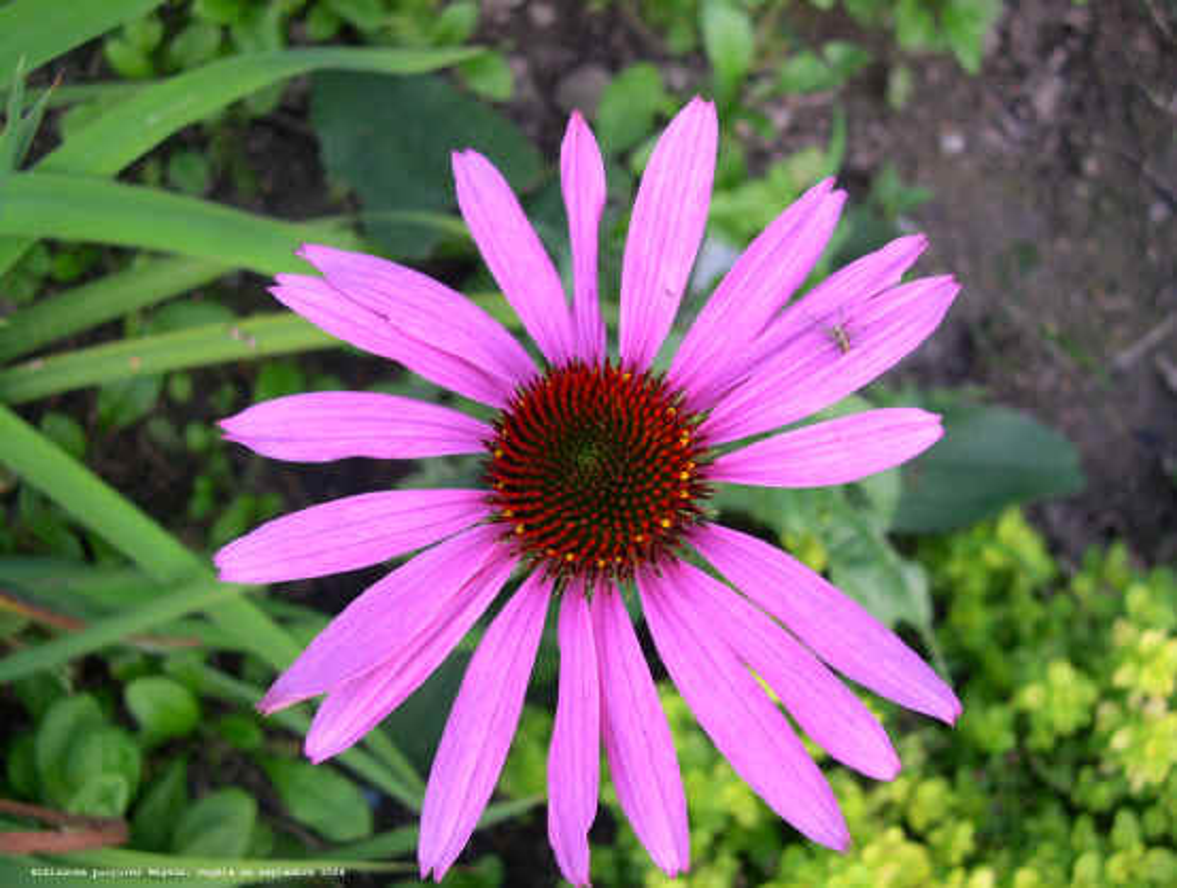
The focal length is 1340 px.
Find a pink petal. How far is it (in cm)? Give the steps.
Location: (481, 727)
Edges: (423, 876), (536, 574)
Size in pixels = √((536 - 423)² + (876 - 574)²) = 322 px
True size ≈ 4.5 cm
Depth = focal length · true size / size in pixels = 1340 · 4.5 / 322 = 18.7 cm
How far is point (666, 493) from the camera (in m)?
0.204
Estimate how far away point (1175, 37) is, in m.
0.273
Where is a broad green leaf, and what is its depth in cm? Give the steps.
Location: (217, 94)
Edges: (43, 162), (481, 52)
Size in pixels = √((481 - 43)² + (162 - 52)²) = 452 px
True size ≈ 7.1 cm
Depth = focal length · true size / size in pixels = 1340 · 7.1 / 452 = 21.0 cm
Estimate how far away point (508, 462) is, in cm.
20.5
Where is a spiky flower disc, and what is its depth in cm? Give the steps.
Location: (595, 470)
Edges: (498, 519), (695, 421)
Size in pixels = √((695 - 498)² + (519 - 421)²) = 220 px
True size ≈ 3.3 cm
Depth = focal length · true size / size in pixels = 1340 · 3.3 / 220 = 20.1 cm
